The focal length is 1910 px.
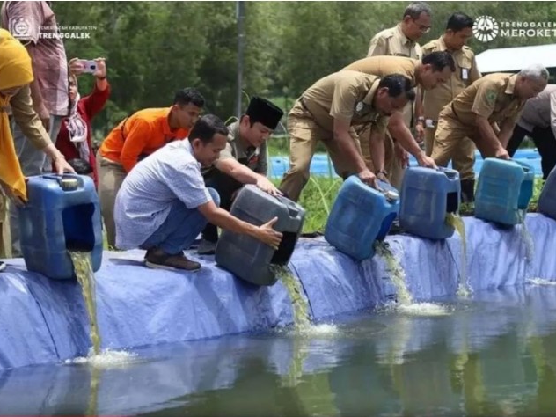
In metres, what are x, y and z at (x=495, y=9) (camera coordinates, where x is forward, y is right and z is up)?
(44.40, 5.07, 4.64)

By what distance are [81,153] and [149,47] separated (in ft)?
102

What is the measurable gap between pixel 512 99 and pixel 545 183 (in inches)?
48.5

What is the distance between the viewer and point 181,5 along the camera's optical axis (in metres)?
44.3

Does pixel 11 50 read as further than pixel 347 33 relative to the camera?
No

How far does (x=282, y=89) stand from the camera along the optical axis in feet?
154

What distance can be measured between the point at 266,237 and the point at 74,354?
59.9 inches

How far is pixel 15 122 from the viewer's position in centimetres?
1021

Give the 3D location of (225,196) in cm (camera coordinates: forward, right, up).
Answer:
(1160, -32, 7)

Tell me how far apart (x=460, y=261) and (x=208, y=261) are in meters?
3.36

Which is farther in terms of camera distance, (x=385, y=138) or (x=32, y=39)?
(x=385, y=138)

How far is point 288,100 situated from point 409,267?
33.5m

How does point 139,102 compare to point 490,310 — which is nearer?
point 490,310

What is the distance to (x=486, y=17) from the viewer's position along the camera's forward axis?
122 feet

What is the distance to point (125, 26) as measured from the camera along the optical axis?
4349 centimetres

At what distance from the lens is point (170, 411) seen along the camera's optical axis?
25.8 ft

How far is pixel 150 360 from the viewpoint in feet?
30.9

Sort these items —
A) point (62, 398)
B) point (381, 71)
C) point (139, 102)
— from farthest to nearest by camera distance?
point (139, 102)
point (381, 71)
point (62, 398)

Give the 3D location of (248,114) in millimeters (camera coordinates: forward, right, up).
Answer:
(11355, -176, 558)

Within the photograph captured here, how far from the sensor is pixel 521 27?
41.9 meters

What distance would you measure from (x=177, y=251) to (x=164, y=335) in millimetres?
636

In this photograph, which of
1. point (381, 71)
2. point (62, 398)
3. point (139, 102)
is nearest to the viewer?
point (62, 398)

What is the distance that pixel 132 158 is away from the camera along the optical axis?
11.9 m
